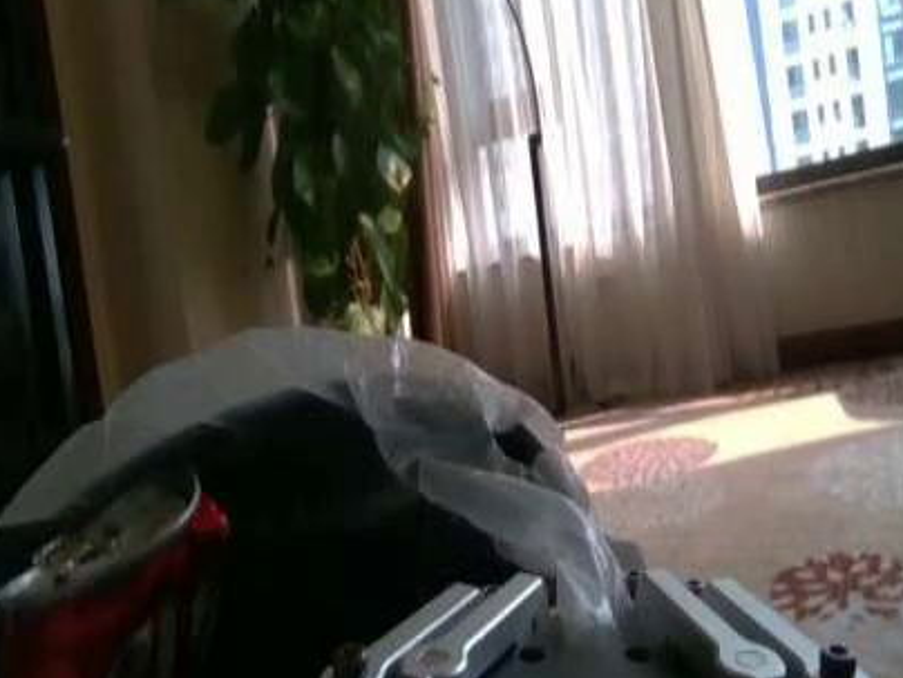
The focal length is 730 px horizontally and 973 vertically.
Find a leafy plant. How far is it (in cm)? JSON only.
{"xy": [322, 66], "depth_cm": 225.3}
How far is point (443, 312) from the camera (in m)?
2.94
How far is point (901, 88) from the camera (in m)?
2.43
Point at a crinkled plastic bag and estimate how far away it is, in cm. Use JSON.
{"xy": [430, 408], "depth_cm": 22.3}
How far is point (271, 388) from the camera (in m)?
0.21
